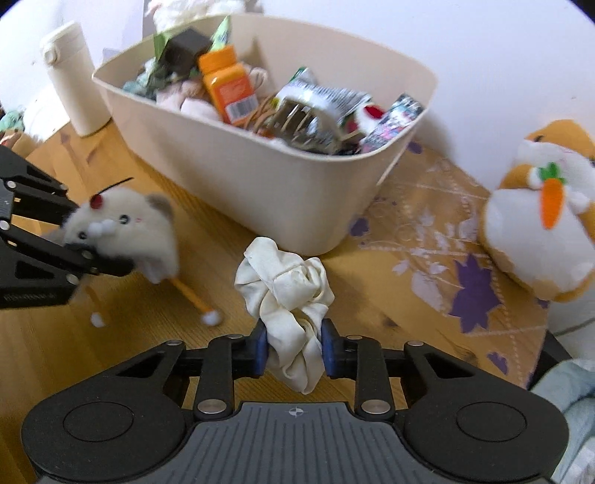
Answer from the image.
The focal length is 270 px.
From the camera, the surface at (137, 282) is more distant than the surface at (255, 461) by 16.7 centimeters.
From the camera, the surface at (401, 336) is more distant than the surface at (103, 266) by 5.5 centimeters.
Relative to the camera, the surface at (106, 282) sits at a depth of 20.5 centimeters.
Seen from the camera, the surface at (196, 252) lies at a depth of 22.3 centimeters.
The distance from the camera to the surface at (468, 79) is 20.5 centimeters.
